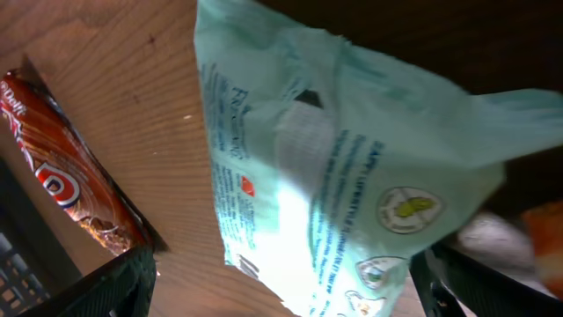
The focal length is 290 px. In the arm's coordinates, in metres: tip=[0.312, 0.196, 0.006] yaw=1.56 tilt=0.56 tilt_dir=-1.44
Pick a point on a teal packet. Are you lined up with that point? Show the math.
Teal packet: pixel (361, 151)
Where the gripper would land: (278, 262)
Offset right in the image ≈ 0.023 m
Offset up in the image ≈ 0.051 m
Image right, in the arm's axes = (cos(yaw), sin(yaw)) = (cos(1.56), sin(1.56)) = (0.011, 1.000)
Image up, in the arm's axes = (-sin(yaw), cos(yaw)) = (-1.000, 0.011)
Move = offset right * image right + offset up * image up = 0.023 * (0.011, 1.000) + 0.051 * (-1.000, 0.011) = (-0.051, 0.024) m
Target = tip + move = (0.312, 0.196) + (-0.051, 0.024) = (0.261, 0.220) m
Distance to move = sqrt((-0.051)^2 + 0.024^2) = 0.056 m
Lined up (within 0.02 m)? 0.056 >= 0.02, so no
